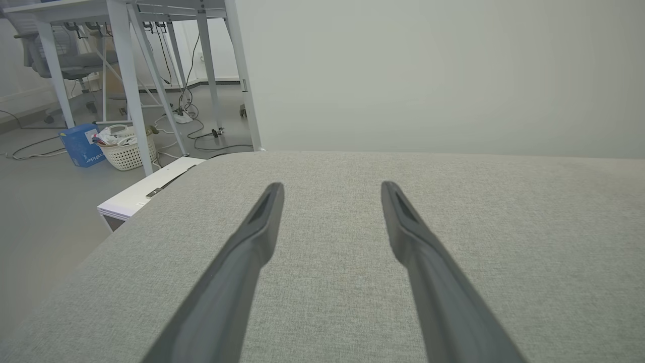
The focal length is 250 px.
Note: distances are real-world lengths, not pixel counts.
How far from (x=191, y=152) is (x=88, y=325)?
1372mm

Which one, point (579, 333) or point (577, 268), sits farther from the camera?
point (577, 268)

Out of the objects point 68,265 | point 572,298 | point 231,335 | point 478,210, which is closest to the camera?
point 231,335

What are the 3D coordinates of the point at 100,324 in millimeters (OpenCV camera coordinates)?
(-203, 140, 212)

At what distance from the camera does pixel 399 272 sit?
0.783ft

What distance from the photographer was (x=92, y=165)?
139.9 centimetres

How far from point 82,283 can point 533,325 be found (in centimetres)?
43.9

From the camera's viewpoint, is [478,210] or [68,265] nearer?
[478,210]

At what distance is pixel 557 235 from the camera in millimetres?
262

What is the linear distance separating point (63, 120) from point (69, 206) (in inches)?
67.73

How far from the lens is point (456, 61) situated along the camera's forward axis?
1.881ft

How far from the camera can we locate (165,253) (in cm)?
28.1

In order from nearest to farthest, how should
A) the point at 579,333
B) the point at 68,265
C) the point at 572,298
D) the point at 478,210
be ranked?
1. the point at 579,333
2. the point at 572,298
3. the point at 478,210
4. the point at 68,265

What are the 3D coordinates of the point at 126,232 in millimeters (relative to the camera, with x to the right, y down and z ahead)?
(-269, 83, 328)

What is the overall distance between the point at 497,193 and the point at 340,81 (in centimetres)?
45.8

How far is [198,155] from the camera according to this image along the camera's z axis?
1395 mm

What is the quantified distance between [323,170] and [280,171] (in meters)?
0.07

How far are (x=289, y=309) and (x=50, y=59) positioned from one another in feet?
5.93

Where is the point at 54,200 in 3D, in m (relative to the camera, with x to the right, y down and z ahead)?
(-1.289, 0.140, 1.118)

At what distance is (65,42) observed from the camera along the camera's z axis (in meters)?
1.92

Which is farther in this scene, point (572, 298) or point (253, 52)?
point (253, 52)

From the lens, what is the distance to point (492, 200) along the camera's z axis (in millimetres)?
320

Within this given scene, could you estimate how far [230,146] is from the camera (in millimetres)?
1471
